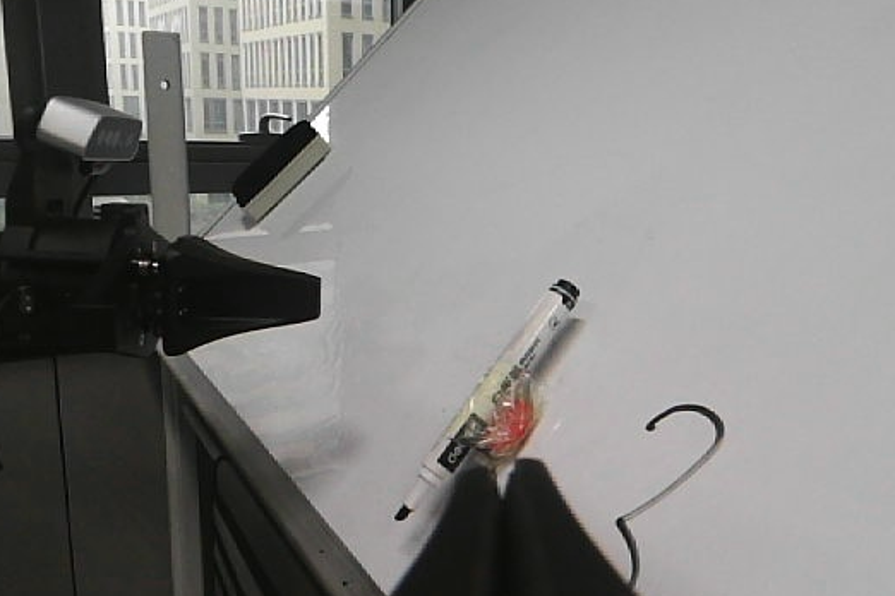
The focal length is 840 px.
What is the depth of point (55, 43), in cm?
122.7
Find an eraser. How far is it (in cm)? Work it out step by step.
Position in the image: (283, 172)
Opposite edges: (240, 208), (316, 132)
Apparent size = sqrt((316 - 240)**2 + (208 - 132)**2) = 107 px
Real size ~ 11.1 cm
Distance = focal length * real size / apparent size = 840 * 11.1 / 107 = 87.1 cm
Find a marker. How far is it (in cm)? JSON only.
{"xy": [489, 403], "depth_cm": 39.2}
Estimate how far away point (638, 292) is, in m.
0.41
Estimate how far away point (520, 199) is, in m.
0.54
